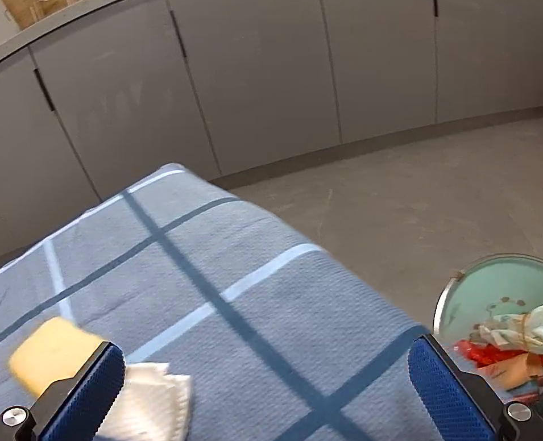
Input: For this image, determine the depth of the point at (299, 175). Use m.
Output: 1.227 meters
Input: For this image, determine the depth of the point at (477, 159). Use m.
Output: 1.132 meters
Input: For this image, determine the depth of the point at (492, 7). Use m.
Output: 0.937 meters
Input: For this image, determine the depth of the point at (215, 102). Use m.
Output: 1.007 meters
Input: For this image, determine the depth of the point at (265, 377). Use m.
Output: 0.184 meters
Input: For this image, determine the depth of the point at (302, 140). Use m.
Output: 1.150 meters
